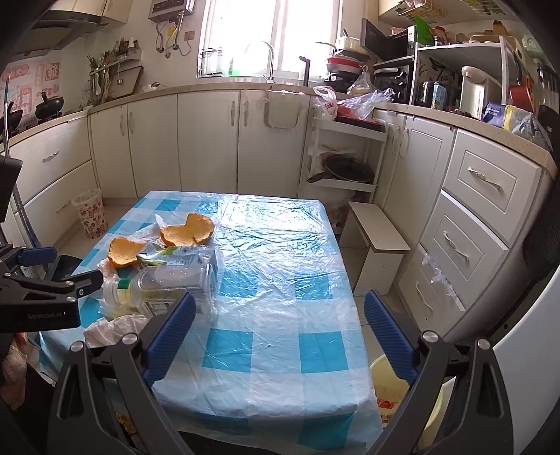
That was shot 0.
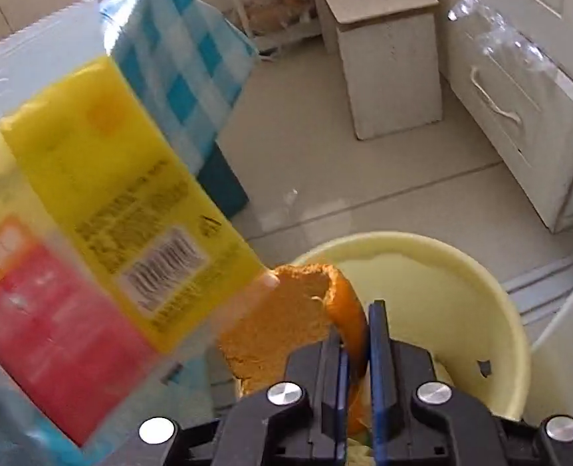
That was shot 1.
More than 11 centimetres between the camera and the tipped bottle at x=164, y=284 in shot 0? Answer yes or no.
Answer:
yes
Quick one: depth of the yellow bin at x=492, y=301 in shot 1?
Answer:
about 27.4 centimetres
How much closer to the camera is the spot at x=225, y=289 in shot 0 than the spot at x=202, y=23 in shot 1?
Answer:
25.5 centimetres
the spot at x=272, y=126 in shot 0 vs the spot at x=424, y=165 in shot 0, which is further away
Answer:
the spot at x=272, y=126 in shot 0
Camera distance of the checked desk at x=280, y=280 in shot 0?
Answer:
about 32.5 centimetres
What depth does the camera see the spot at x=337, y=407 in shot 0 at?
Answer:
about 16.1 centimetres
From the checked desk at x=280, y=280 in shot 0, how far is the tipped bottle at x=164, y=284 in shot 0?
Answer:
about 17.2 centimetres
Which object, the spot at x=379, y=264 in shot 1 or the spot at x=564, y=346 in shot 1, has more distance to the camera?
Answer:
the spot at x=379, y=264 in shot 1
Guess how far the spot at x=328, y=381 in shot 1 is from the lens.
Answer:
about 8.5 centimetres
